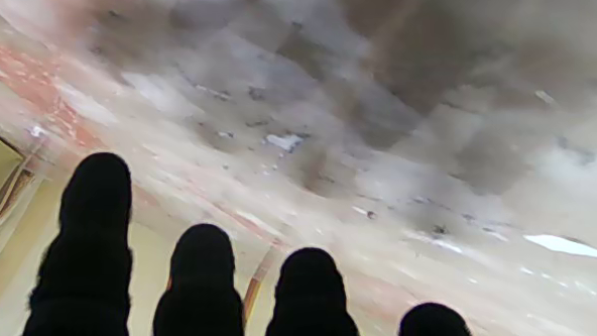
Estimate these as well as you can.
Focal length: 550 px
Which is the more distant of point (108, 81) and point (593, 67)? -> Point (108, 81)
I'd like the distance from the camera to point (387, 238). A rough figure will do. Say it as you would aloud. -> Two hundred two millimetres
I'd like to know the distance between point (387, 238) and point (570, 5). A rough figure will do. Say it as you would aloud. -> One hundred thirty-two millimetres
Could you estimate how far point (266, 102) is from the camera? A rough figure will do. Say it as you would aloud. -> One hundred thirty-eight millimetres
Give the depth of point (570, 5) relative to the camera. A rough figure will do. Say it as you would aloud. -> Seventy-seven millimetres
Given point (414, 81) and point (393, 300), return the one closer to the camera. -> Point (414, 81)
